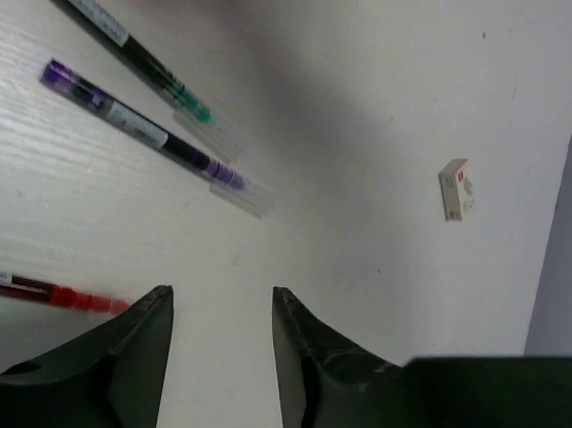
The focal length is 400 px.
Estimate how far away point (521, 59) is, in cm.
47.6
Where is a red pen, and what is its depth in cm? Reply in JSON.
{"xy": [17, 285], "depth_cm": 16.7}
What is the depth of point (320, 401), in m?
0.06
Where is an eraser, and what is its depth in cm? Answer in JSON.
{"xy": [456, 189], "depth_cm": 38.7}
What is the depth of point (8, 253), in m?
0.17
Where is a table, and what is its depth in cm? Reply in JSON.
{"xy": [377, 339], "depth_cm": 36.2}
